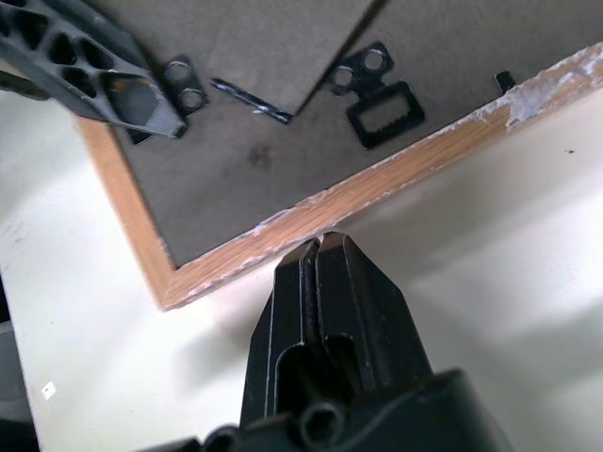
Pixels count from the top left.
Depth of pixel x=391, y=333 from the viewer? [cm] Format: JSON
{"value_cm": 6.4}
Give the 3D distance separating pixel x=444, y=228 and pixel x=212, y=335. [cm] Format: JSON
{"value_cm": 8.8}
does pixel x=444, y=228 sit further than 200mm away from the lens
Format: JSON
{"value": false}
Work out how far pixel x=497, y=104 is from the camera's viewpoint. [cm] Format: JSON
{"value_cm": 9.7}
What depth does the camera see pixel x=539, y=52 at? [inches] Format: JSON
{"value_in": 3.9}
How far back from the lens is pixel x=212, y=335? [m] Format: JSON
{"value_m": 0.134}
